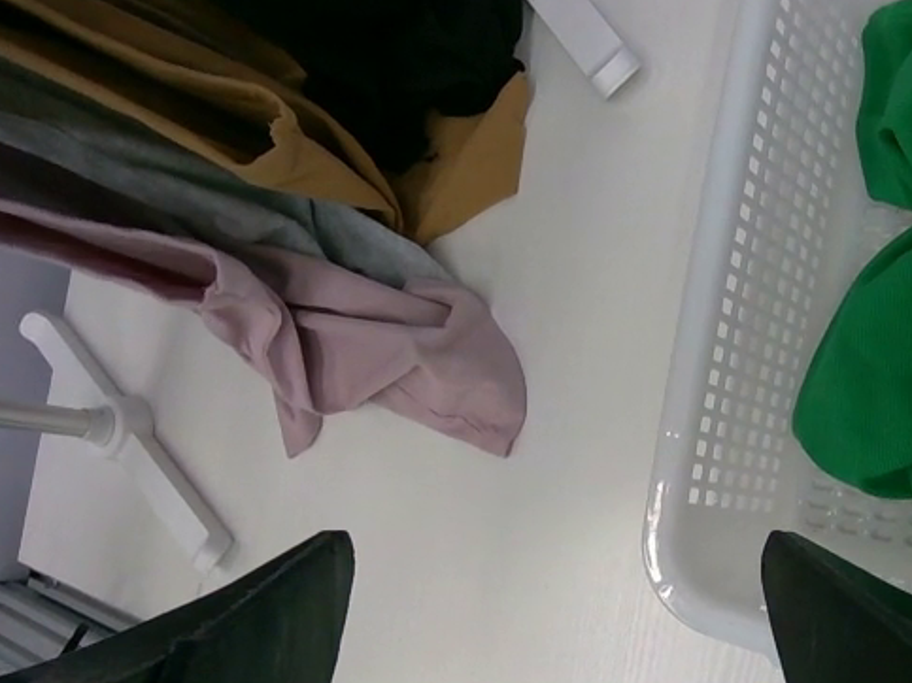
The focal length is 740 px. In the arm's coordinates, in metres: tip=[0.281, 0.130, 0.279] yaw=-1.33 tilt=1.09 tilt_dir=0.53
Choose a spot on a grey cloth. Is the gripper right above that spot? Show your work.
Grey cloth: at (4, 104)
Spot straight below the gripper: (808, 549)
Offset right in the image ≈ -0.271 m
Offset up in the image ≈ 0.188 m
Image right, in the arm's axes = (cos(yaw), sin(yaw)) = (cos(-1.33), sin(-1.33)) = (0.238, -0.971)
Image up, in the arm's axes = (-sin(yaw), cos(yaw)) = (0.971, 0.238)
Move = offset right * image right + offset up * image up = -0.271 * (0.238, -0.971) + 0.188 * (0.971, 0.238) = (0.118, 0.308) m
Target = tip + move = (0.281, 0.130) + (0.118, 0.308) = (0.399, 0.438) m
Length of the move = sqrt(0.118^2 + 0.308^2) = 0.330 m
Lined up (within 0.02 m)? 0.330 >= 0.02, so no
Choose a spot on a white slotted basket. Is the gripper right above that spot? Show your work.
White slotted basket: at (790, 227)
Spot straight below the gripper: (808, 549)
Offset right in the image ≈ 0.010 m, ignoring height (the point only appears left of the landing spot because of the viewpoint)
Offset up in the image ≈ 0.150 m
Image right, in the arm's axes = (cos(yaw), sin(yaw)) = (cos(-1.33), sin(-1.33)) = (0.238, -0.971)
Image up, in the arm's axes = (-sin(yaw), cos(yaw)) = (0.971, 0.238)
Move = offset right * image right + offset up * image up = 0.010 * (0.238, -0.971) + 0.150 * (0.971, 0.238) = (0.148, 0.026) m
Target = tip + move = (0.281, 0.130) + (0.148, 0.026) = (0.429, 0.156) m
Length of the move = sqrt(0.148^2 + 0.026^2) = 0.150 m
Lined up (within 0.02 m)? 0.150 >= 0.02, so no
